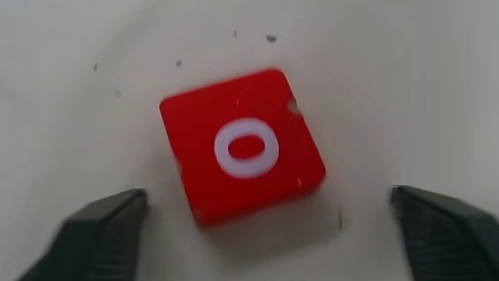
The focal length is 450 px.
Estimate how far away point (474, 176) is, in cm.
11.2
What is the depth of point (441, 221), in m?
0.079
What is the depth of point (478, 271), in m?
0.068
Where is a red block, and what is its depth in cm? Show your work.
Position in the image: (242, 143)
Endpoints: (179, 165), (305, 123)
Span in the image = √((305 - 179)² + (165 - 123)²) = 133 px
True span ≈ 3.1 cm
Distance = focal length · true span / span in the image = 450 · 3.1 / 133 = 10.5 cm
